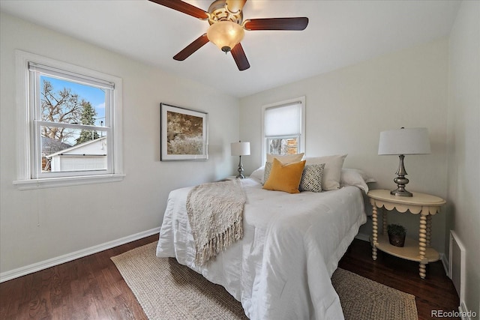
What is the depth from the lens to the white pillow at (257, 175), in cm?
273.8
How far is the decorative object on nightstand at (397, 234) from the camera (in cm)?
190.4
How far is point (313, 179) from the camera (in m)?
2.04
